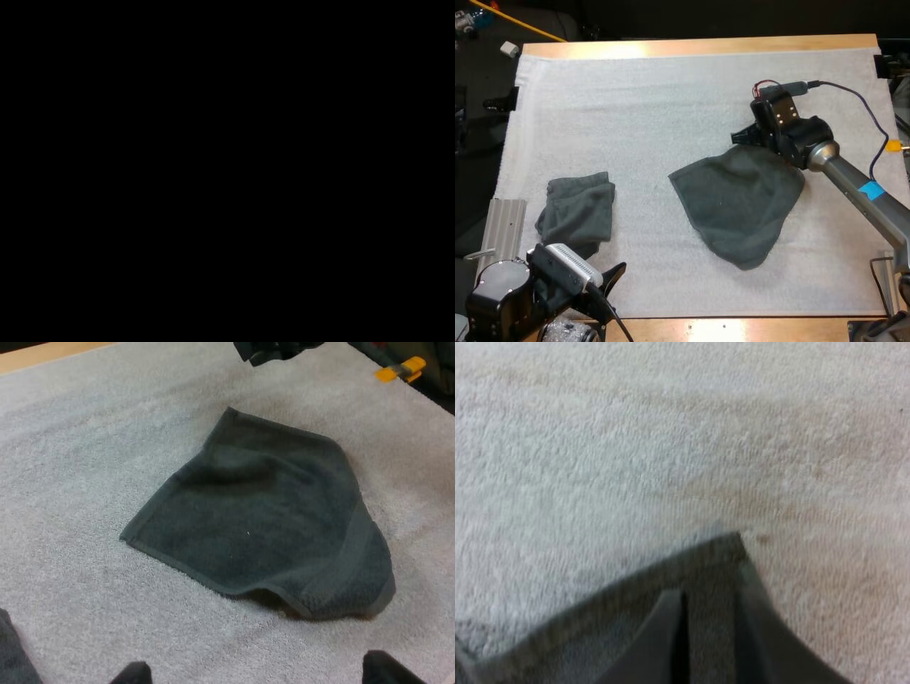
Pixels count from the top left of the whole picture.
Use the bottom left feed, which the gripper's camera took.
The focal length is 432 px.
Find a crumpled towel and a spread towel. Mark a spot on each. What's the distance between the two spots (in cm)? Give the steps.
Crumpled towel: at (8, 652), depth ≈ 30.9 cm
Spread towel: at (264, 519), depth ≈ 44.6 cm
Difference across the image ≈ 21.2 cm
Depth difference = 44.6 − 30.9 = 13.7 cm
Distance = √(difference across the image² + depth difference²) = √(21.2² + 13.7²) = 25.2 cm
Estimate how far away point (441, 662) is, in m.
0.391
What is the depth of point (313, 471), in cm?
49.0
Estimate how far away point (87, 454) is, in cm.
45.1
